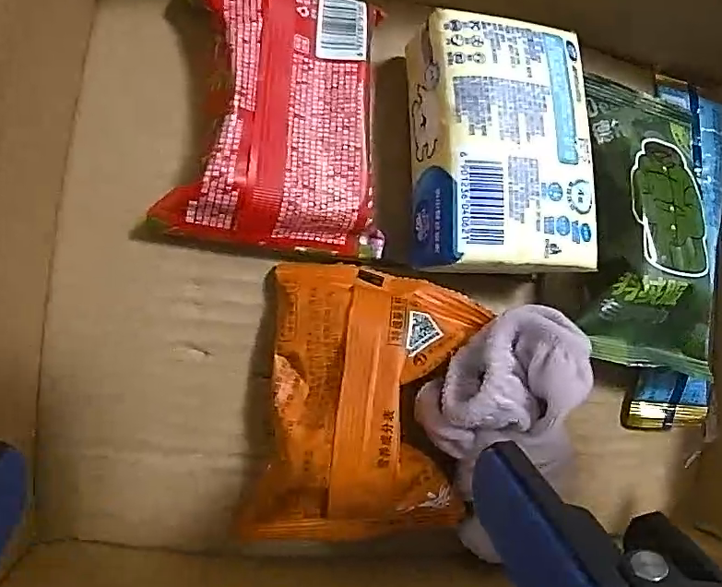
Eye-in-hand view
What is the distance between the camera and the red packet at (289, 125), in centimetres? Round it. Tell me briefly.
About 18 centimeters from the camera.
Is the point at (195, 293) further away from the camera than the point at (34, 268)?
yes
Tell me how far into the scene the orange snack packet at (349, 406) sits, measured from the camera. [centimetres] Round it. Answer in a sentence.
The camera is 18 centimeters from the orange snack packet at (349, 406).
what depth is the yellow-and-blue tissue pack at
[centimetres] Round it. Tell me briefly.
About 19 centimeters from the camera.
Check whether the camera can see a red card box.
no
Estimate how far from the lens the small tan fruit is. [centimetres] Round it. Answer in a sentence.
There isn't a small tan fruit in this view.
